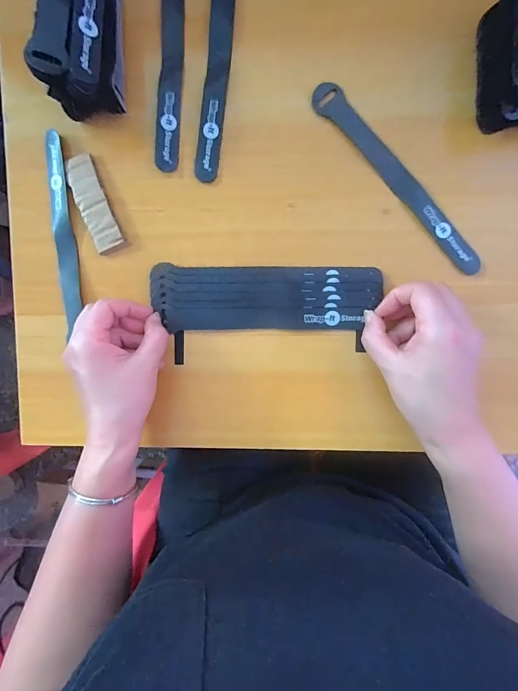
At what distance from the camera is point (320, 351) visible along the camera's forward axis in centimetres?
30.5

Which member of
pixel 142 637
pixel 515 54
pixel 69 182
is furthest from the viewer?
pixel 69 182

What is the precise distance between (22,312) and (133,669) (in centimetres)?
30.6

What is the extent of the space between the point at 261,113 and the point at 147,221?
0.453 feet

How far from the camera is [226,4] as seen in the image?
31.3 centimetres

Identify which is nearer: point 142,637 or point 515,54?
point 142,637

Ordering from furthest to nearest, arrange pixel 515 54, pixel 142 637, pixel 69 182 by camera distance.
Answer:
pixel 69 182
pixel 515 54
pixel 142 637

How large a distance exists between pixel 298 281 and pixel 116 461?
0.205 m

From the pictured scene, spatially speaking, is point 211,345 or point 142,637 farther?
point 211,345

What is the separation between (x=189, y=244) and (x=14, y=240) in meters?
0.169

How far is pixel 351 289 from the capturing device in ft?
0.996

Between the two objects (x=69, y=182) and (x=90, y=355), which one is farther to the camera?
(x=69, y=182)

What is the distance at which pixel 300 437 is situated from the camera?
0.303m

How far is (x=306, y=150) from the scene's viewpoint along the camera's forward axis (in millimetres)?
304

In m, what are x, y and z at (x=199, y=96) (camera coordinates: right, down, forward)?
(-0.053, -0.220, 0.313)

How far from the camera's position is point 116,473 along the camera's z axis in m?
0.272

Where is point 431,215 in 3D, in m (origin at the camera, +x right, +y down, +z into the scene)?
(0.145, -0.109, 0.298)

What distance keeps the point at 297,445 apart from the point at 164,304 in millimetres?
169

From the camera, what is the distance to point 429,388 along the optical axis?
0.248m

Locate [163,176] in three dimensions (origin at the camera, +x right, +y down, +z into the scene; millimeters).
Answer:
(-85, -150, 315)

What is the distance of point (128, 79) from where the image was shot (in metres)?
0.317

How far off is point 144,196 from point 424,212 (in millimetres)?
244

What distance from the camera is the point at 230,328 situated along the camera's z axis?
318mm
